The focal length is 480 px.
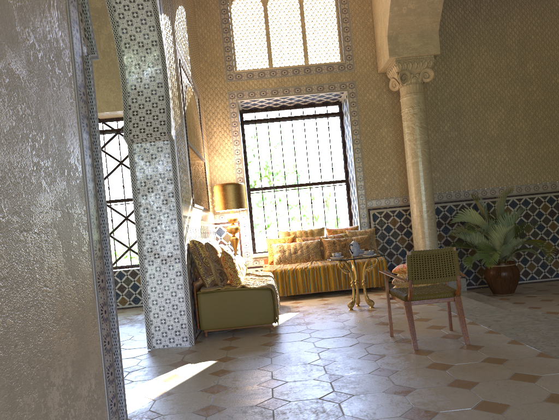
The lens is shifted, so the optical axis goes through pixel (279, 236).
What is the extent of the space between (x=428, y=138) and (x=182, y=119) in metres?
6.12

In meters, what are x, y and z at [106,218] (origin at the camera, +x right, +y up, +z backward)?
(-1.36, 0.15, -3.80)

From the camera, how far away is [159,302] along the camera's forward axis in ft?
23.9

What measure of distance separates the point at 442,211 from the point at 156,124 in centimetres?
806

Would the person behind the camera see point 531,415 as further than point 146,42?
No

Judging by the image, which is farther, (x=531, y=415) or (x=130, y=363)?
(x=130, y=363)

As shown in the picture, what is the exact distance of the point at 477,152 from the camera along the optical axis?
12.4 metres

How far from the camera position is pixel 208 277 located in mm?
7897

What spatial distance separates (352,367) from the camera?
5422 mm

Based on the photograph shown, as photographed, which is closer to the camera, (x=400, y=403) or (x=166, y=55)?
(x=400, y=403)

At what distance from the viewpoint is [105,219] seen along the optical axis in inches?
150

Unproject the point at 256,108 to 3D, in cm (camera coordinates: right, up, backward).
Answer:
(-63, 350, -1314)

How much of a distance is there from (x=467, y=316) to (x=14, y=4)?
7.03 m

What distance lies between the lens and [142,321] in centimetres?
1003

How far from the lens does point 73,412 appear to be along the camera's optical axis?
9.73ft

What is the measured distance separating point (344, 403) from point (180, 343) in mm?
3585

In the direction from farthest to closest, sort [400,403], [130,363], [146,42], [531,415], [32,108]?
1. [146,42]
2. [130,363]
3. [400,403]
4. [531,415]
5. [32,108]

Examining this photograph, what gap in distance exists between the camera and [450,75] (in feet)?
40.6

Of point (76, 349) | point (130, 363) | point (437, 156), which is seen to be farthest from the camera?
point (437, 156)

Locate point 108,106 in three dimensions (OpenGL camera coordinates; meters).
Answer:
(-4.29, 3.28, -12.17)

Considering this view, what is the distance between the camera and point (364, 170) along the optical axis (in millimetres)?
12354

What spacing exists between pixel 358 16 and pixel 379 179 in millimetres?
4171

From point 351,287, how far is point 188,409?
22.6 feet
